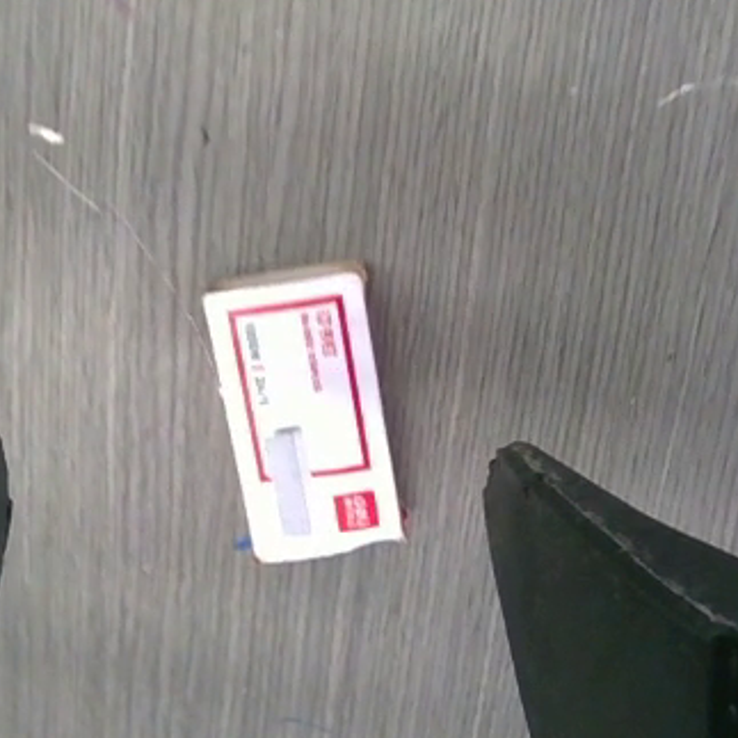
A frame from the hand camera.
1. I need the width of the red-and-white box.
1.4 inches or so.
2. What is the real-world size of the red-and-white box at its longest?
2.7 inches end to end.
